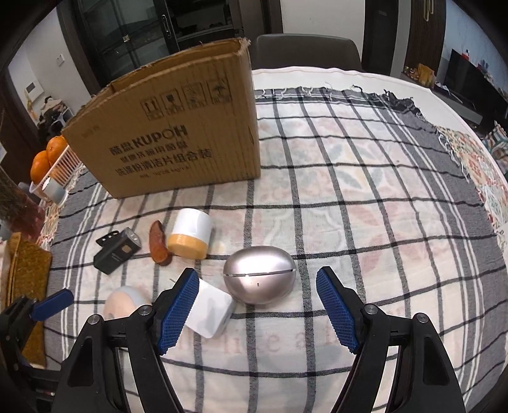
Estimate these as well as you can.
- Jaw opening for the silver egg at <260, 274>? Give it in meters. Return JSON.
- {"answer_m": 0.061}
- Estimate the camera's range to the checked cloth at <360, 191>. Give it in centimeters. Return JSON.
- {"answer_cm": 21.2}
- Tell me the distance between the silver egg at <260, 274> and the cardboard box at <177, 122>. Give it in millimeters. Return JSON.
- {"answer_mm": 152}
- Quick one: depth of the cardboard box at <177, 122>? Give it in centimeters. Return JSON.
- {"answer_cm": 15.1}
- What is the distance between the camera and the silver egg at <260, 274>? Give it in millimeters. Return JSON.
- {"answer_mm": 154}
